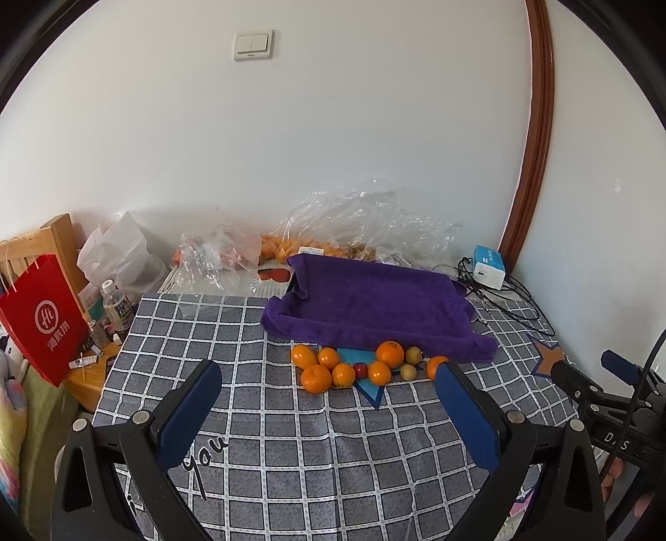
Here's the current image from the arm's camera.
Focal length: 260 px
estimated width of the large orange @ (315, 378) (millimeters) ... 40
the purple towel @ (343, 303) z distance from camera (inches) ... 19
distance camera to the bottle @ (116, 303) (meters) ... 0.40
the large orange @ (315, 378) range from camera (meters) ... 0.31
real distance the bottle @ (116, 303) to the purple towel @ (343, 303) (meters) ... 0.48
